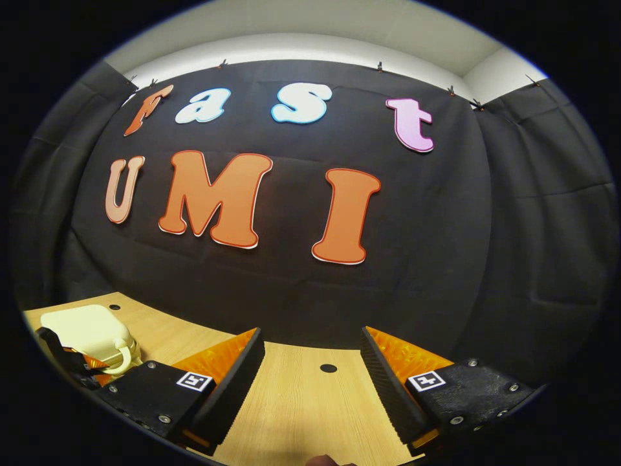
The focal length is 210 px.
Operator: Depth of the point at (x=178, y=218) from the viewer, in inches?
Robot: About 21.9 inches
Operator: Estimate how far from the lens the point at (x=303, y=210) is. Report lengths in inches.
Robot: About 22.5 inches
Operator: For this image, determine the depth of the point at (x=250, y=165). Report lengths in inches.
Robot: About 22.2 inches
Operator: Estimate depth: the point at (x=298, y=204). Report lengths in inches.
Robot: About 22.4 inches
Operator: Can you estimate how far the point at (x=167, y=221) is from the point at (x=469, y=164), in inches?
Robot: About 43.4 inches
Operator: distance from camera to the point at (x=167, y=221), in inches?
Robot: About 21.9 inches
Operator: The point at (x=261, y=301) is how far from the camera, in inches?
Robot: About 23.2 inches
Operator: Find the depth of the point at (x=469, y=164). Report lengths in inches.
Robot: About 23.2 inches
